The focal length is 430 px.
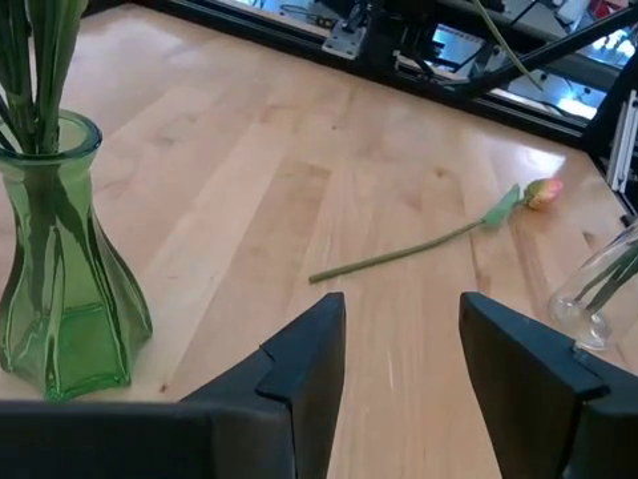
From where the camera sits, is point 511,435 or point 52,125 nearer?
point 511,435

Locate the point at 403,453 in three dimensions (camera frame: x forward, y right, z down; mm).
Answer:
(223, 45, 113)

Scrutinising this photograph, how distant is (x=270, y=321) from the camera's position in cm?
27.2

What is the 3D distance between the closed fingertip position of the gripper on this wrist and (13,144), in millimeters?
129

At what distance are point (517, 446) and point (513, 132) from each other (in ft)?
2.148

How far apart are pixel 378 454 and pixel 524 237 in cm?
28.9

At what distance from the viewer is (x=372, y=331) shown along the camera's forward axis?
281 mm

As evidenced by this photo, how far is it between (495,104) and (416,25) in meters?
0.170

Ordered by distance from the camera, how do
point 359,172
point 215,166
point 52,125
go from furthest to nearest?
point 359,172
point 215,166
point 52,125

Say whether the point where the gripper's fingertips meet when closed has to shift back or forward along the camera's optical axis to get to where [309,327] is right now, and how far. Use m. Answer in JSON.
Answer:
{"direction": "back", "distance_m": 0.023}

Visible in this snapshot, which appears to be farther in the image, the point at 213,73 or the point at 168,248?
the point at 213,73

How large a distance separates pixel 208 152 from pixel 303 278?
0.552 ft

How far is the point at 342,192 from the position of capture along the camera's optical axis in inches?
15.82

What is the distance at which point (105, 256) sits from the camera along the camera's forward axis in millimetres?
184

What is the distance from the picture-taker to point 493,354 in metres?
0.081

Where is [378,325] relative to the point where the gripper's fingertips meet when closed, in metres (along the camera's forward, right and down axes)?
(0.179, 0.019, 0.037)

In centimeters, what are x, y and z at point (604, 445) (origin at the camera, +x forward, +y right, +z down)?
(4.8, 3.4, 2.5)

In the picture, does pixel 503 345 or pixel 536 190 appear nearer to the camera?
pixel 503 345

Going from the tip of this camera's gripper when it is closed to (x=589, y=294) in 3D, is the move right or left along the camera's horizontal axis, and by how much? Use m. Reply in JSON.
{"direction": "right", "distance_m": 0.188}

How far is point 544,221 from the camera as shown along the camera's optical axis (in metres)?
0.452

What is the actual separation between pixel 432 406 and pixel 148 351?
0.163 metres

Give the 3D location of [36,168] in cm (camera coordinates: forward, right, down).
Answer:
(14.4, -8.8, -2.2)

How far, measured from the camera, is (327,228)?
0.356 m

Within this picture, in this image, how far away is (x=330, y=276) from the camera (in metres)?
0.312

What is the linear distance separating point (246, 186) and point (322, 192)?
0.221 ft

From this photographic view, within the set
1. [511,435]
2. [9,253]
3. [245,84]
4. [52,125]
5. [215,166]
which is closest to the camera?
[511,435]

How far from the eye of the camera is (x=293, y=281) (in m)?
0.302
